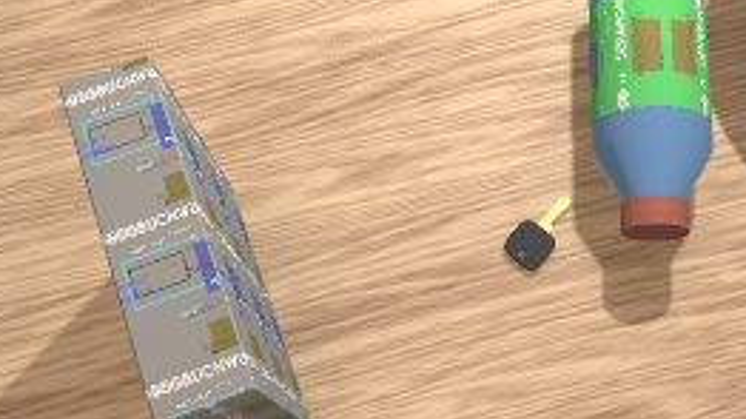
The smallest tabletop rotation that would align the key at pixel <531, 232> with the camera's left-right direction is 48 deg.
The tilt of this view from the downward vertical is 17 deg.
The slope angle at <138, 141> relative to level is 0 deg.
